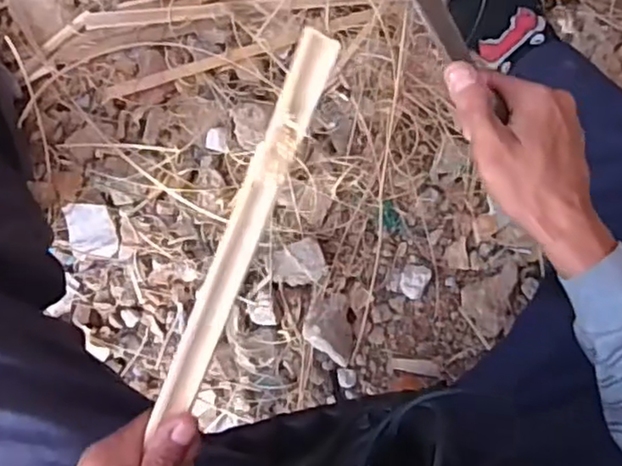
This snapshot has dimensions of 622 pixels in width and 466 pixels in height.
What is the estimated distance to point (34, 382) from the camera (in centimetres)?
47.3

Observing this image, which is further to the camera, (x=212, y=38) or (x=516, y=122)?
(x=212, y=38)

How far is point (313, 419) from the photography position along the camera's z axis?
68.1 centimetres

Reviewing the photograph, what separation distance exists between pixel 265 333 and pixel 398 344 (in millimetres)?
196

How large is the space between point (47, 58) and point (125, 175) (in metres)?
0.206

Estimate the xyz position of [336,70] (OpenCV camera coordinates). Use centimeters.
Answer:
(3.7, -23.6, 93.7)

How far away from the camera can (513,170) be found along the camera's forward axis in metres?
0.427

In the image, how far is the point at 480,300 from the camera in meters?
0.936

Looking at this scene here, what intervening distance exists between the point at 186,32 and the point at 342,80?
0.779ft

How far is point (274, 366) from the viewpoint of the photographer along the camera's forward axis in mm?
897

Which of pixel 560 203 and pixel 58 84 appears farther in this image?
pixel 58 84

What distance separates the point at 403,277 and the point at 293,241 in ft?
0.546

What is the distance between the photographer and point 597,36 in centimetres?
94.2

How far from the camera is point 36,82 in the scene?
0.934 meters

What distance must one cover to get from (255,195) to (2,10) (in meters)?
0.810

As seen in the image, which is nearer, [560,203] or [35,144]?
[560,203]

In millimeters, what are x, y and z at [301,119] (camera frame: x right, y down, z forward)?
(-5, -61, 346)

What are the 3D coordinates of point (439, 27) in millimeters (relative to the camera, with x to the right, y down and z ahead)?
(80, -129, 404)

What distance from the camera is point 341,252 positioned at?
0.929 m

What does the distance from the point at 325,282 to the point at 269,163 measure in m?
0.586

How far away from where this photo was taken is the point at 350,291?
0.925 metres
